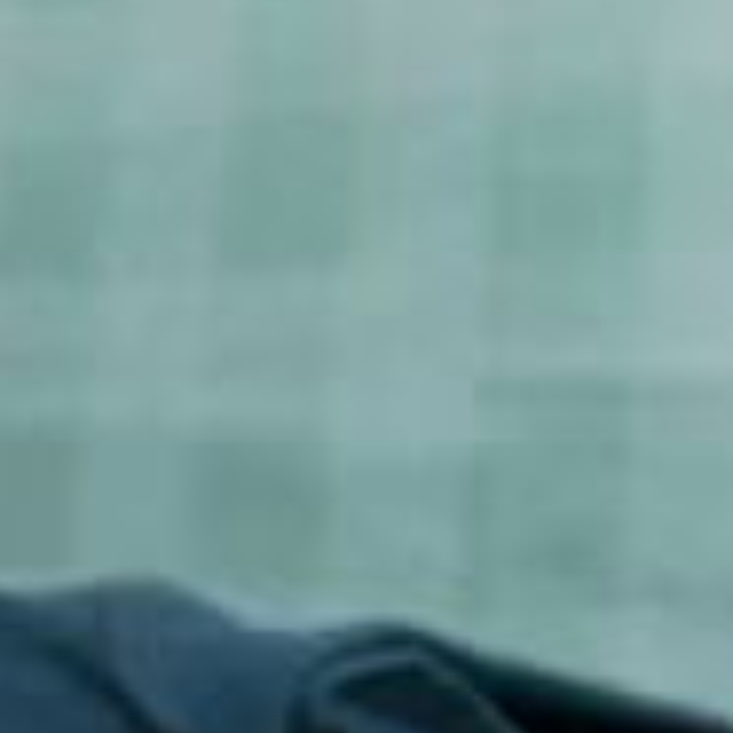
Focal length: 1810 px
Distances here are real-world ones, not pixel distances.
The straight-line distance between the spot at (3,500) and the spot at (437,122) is 16.1 cm.
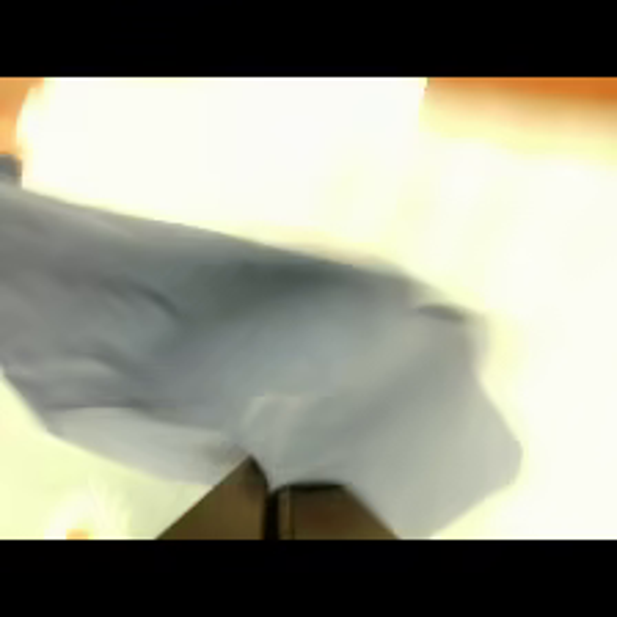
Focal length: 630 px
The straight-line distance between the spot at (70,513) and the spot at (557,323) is 51.9 cm.
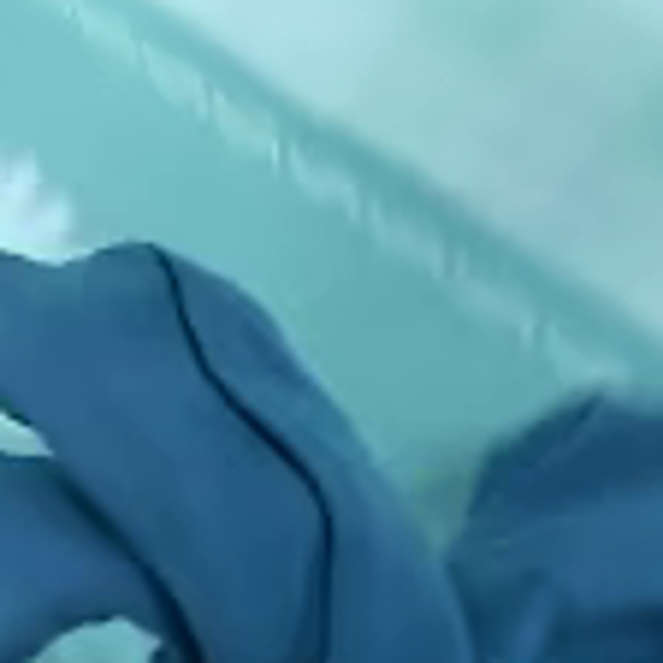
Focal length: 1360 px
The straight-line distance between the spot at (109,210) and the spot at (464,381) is 14.2 cm.
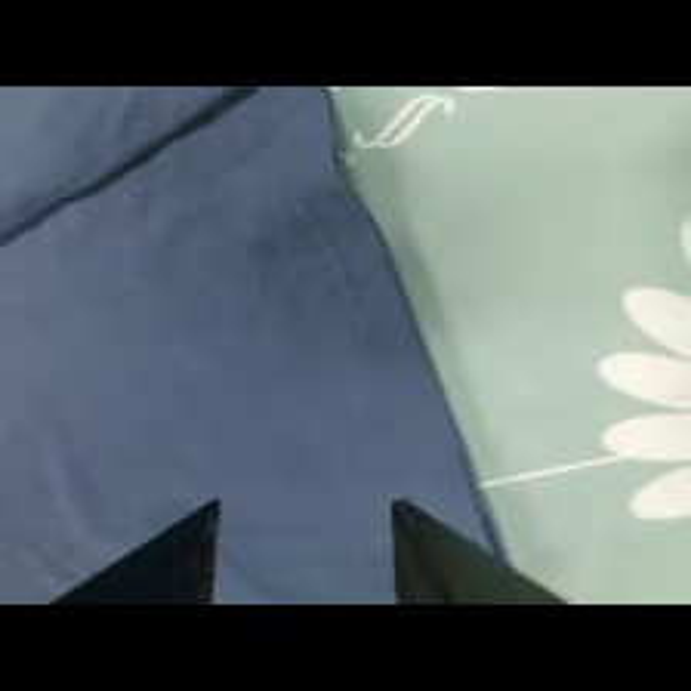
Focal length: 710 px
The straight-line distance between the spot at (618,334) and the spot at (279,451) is 13.1 cm.
